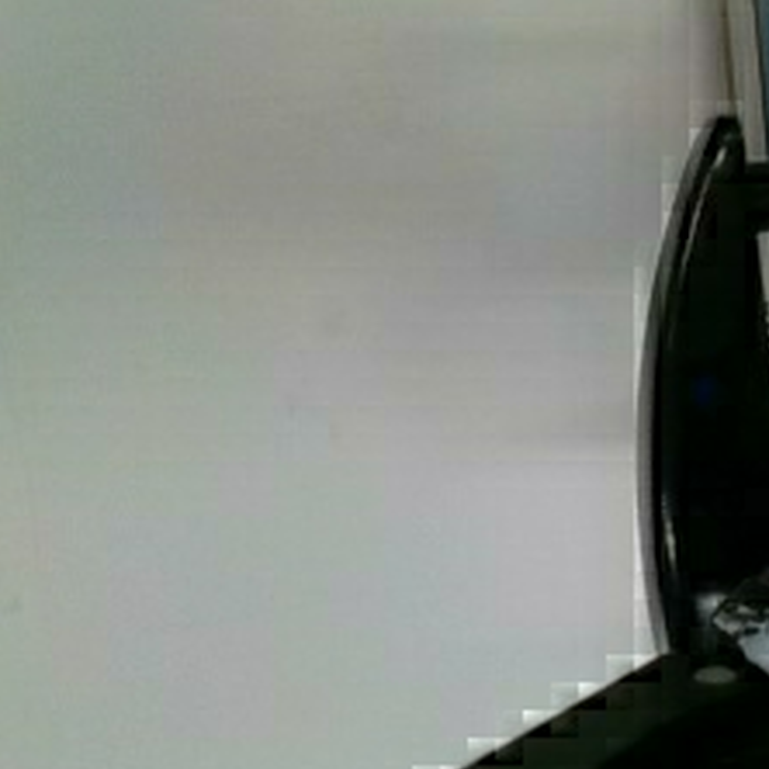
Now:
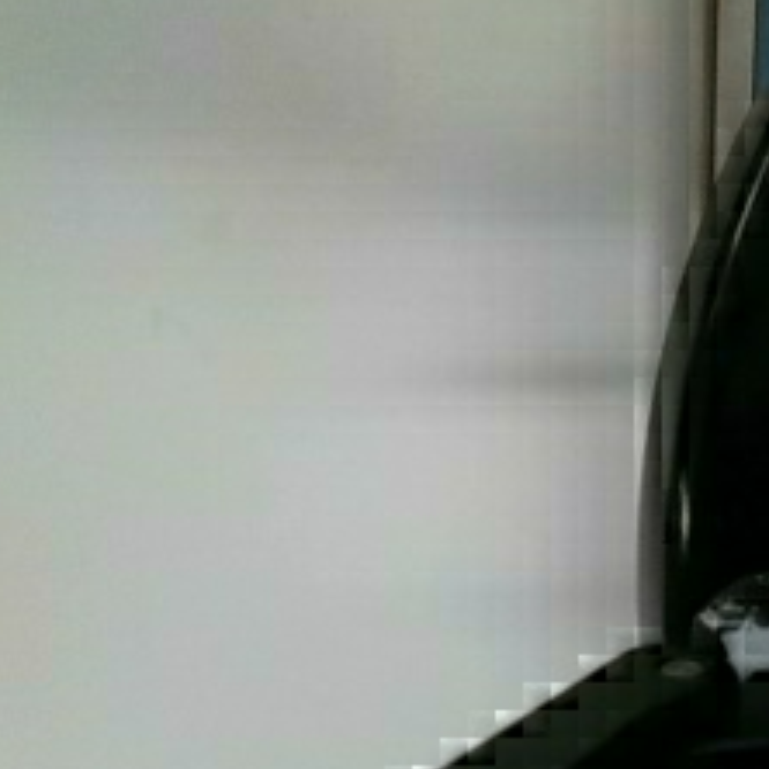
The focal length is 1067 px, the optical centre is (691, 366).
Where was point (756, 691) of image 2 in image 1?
on the gripper
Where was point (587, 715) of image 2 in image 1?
on the gripper
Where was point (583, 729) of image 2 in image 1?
on the gripper
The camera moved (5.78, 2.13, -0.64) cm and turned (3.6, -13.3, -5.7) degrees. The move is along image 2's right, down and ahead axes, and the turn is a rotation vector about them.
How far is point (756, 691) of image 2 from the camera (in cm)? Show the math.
Match in image 1: it moves with the camera, so can't triangulate
Estimated depth ≈ 10.7 cm
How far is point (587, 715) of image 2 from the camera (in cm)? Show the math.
Match in image 1: it moves with the camera, so can't triangulate
Estimated depth ≈ 9.8 cm
